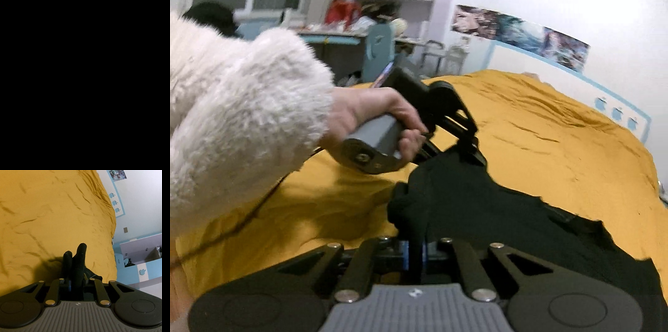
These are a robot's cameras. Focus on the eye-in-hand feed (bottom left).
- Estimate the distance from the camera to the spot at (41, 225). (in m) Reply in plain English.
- Around 0.215 meters.
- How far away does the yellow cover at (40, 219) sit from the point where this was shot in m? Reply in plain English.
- Maybe 0.214 meters.
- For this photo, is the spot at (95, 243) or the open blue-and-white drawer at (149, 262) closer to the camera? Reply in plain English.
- The spot at (95, 243) is nearer.
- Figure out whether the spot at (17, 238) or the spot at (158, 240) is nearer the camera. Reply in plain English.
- the spot at (17, 238)
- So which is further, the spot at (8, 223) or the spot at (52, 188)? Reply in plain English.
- The spot at (52, 188) is deeper.
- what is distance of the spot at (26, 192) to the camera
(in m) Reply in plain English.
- Depth: 0.175 meters.
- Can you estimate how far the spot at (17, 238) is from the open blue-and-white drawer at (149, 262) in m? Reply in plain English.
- roughly 2.326 meters
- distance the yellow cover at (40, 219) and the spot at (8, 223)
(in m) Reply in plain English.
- approx 0.093 meters
